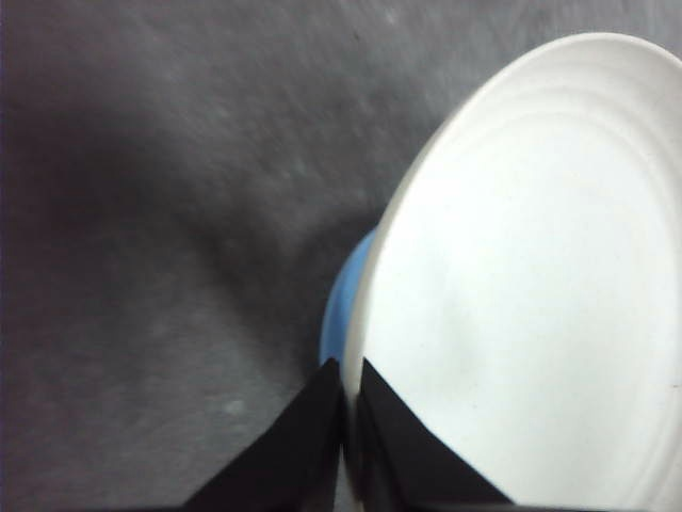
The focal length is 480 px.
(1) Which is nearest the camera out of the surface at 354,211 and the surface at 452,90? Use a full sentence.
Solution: In the depth comparison of the surface at 354,211 and the surface at 452,90, the closer one is the surface at 354,211.
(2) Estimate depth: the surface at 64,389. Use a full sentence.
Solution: From the lens, the surface at 64,389 is about 8.9 in away.
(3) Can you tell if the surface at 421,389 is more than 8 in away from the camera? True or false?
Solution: false
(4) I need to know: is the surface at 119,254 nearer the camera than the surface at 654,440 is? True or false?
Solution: false
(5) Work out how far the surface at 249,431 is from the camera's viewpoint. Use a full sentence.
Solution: In camera coordinates, the surface at 249,431 has a depth of 10.1 in.
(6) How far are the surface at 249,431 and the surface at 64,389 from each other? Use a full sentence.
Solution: The vector from the surface at 249,431 to the surface at 64,389 has a length of 3.6 in.
